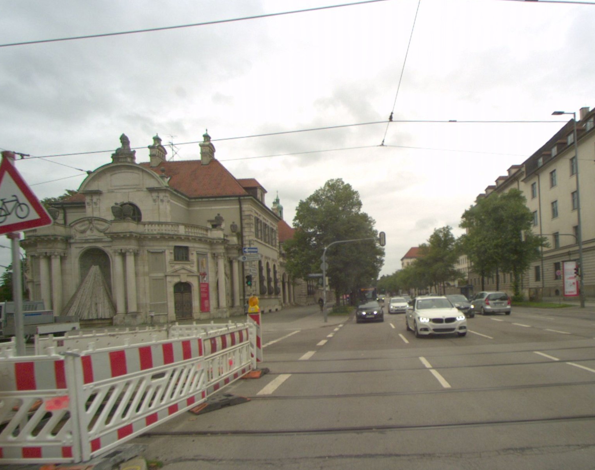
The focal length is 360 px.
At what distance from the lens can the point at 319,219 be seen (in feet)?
106

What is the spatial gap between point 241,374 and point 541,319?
1936 centimetres

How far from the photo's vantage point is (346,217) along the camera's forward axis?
33258 mm

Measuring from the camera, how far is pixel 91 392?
3531mm

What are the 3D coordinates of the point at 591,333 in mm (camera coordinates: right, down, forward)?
(11325, 3623, 11418)

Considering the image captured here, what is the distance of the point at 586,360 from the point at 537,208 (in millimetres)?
50270

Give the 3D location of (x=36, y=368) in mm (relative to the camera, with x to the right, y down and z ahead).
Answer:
(-4037, 2172, 6277)

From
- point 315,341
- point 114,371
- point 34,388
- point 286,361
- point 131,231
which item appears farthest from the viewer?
point 131,231

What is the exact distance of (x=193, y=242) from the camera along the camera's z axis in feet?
108

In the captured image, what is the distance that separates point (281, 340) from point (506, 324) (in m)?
11.6

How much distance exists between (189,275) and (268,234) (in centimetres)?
1470

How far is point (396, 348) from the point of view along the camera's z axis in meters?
10.9

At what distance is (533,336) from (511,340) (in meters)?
1.56

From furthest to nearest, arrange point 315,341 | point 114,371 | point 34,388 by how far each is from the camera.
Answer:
point 315,341 > point 114,371 > point 34,388

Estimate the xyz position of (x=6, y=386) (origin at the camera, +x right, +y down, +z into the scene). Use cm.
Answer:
(-247, 134, 346)

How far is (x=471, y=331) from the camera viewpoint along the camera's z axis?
1428cm

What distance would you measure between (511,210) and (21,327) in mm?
40426

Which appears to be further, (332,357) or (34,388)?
(332,357)

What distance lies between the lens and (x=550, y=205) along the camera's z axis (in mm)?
43875

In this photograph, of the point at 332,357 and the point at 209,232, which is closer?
the point at 332,357

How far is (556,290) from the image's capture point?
41.0 metres

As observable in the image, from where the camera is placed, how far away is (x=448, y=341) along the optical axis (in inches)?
455

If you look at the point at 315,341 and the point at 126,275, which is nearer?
the point at 315,341
